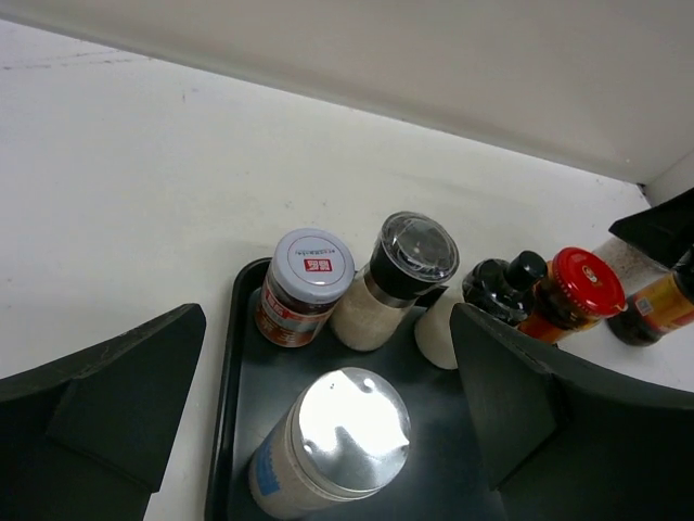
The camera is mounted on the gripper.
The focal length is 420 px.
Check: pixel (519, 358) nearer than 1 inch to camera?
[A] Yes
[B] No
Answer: [B]
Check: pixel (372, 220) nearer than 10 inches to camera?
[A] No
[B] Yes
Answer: [A]
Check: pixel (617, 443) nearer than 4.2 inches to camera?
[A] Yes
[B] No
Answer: [A]
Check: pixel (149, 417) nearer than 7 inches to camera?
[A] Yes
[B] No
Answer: [A]
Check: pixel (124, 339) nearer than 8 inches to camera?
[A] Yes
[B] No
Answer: [A]
